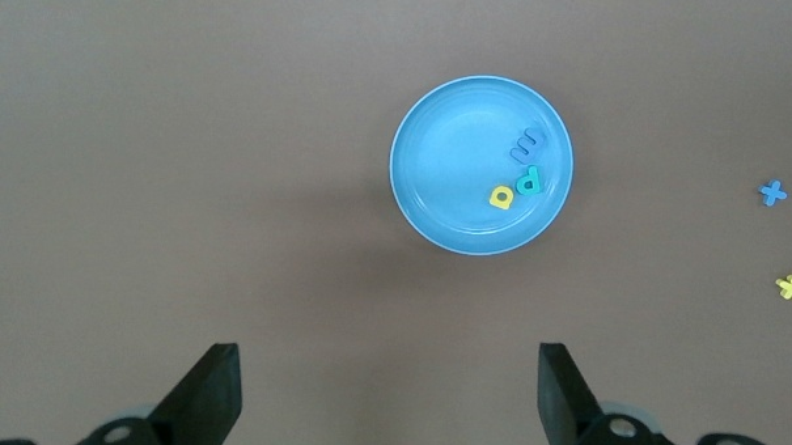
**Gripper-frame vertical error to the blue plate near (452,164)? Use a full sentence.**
The vertical component of the blue plate near (452,164)'s offset from the gripper axis, in the wrist image, is 26 millimetres up.

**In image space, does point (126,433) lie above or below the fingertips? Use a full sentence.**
Point (126,433) appears below the fingertips in the picture.

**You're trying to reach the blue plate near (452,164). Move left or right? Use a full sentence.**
With respect to the fingers, the blue plate near (452,164) is located on the right.

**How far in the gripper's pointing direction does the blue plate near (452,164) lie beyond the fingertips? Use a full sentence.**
Looking down the gripper's axis, the fingertips are behind the blue plate near (452,164) by 403 millimetres.

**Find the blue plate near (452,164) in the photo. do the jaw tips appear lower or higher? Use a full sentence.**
In the photo, the jaw tips appear lower than the blue plate near (452,164).

